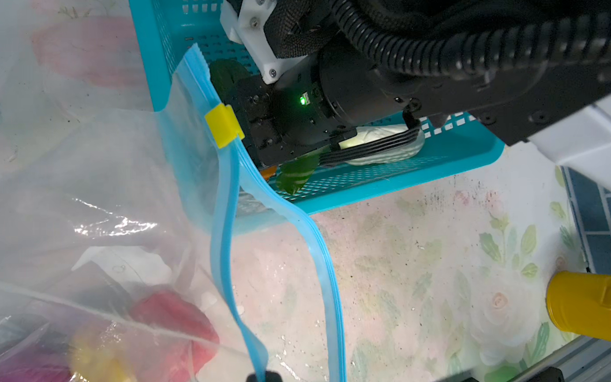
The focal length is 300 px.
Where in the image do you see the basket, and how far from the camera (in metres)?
(143, 17), 0.218 metres

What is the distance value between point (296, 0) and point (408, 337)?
0.401m

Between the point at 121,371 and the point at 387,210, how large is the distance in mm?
354

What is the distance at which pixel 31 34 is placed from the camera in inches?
10.76

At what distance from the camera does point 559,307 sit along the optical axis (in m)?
0.510

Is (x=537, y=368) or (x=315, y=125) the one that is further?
(x=537, y=368)

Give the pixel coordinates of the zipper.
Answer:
(222,219)

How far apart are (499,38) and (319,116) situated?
10.5 cm

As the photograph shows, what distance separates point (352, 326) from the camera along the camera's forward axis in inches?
14.86

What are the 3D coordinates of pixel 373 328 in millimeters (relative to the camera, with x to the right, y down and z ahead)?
(85, 167, 390)

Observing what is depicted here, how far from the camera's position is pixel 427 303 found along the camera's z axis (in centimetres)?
43.1

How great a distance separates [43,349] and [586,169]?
0.365m

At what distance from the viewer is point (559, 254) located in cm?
55.7

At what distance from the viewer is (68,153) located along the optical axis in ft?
0.887

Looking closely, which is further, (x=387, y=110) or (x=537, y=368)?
(x=537, y=368)

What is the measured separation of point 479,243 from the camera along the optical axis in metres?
0.485

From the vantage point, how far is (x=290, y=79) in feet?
0.655

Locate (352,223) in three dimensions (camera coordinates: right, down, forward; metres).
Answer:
(0.057, 0.042, 0.397)

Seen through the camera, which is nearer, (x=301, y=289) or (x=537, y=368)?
(x=301, y=289)
